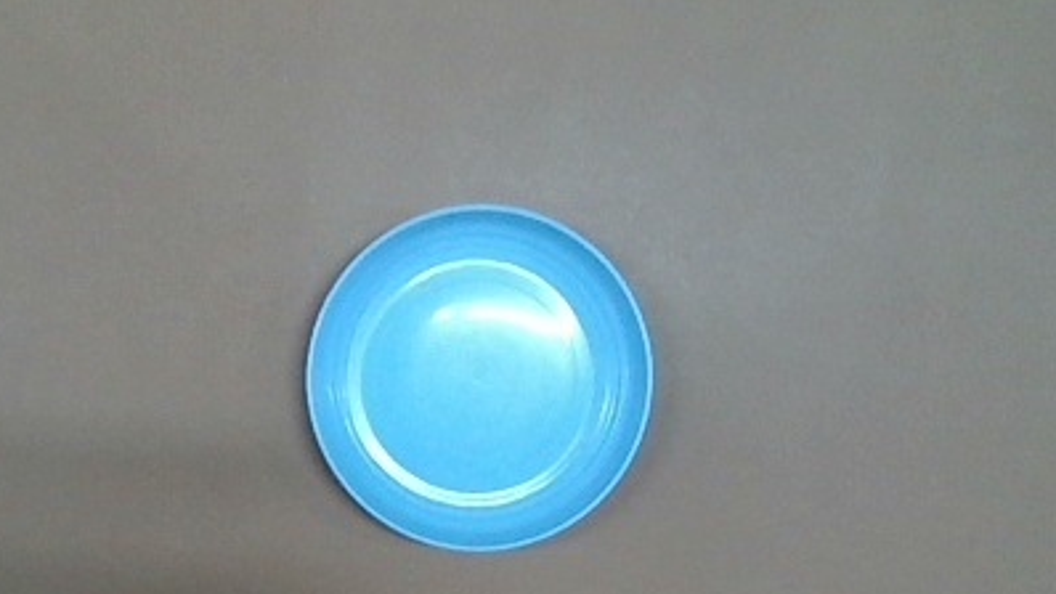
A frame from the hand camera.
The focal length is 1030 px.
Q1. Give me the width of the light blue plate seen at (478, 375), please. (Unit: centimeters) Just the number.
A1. 19.8

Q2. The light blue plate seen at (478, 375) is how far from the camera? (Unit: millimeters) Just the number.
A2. 607

